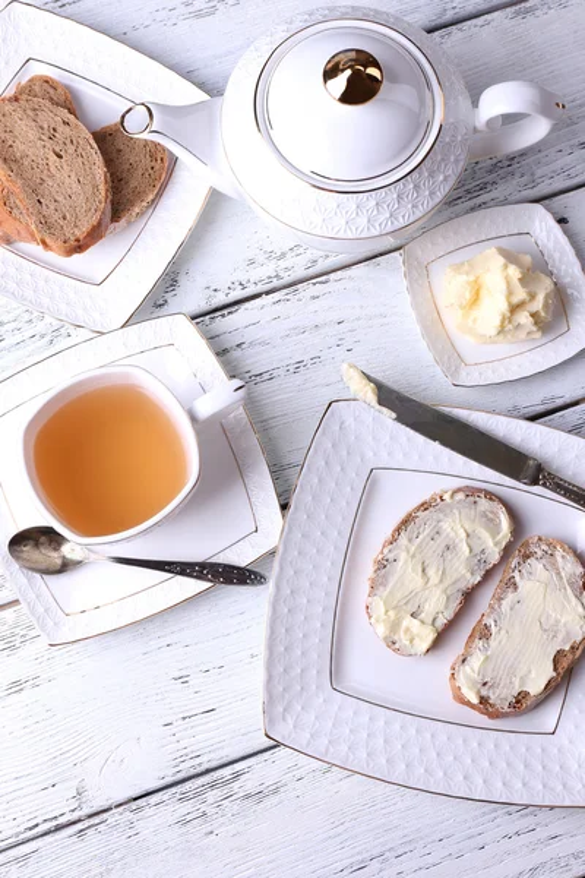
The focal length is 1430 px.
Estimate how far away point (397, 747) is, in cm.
78.3
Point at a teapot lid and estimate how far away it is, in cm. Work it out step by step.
Position in the image: (348, 104)
Endpoints: (256, 94), (442, 114)
Span in pixels = √((442 − 256)² + (114 − 94)²) = 187 px
Physical span ≈ 8.9 cm
Depth = focal length × physical span ÷ span in pixels = 1430 × 8.9 ÷ 187 = 68.1 cm
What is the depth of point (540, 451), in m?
0.79
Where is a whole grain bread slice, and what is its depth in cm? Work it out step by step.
Position in the image: (429, 542)
Endpoints: (382, 640), (486, 490)
Span in pixels = √((486 − 382)² + (640 − 490)²) = 183 px
Physical span ≈ 9.9 cm
Depth = focal length × physical span ÷ span in pixels = 1430 × 9.9 ÷ 183 = 77.4 cm
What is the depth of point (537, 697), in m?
0.78
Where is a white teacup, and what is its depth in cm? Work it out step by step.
Position in the image: (165, 401)
Endpoints: (28, 480), (244, 387)
Span in pixels = √((244 − 28)² + (480 − 387)²) = 235 px
Physical span ≈ 12.4 cm
Depth = focal length × physical span ÷ span in pixels = 1430 × 12.4 ÷ 235 = 75.5 cm
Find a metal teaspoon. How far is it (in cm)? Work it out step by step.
Position in the image: (73, 555)
Endpoints: (9, 546), (263, 578)
Span in pixels = √((263 − 9)² + (578 − 546)²) = 256 px
Physical span ≈ 13.8 cm
Depth = focal length × physical span ÷ span in pixels = 1430 × 13.8 ÷ 256 = 77.1 cm
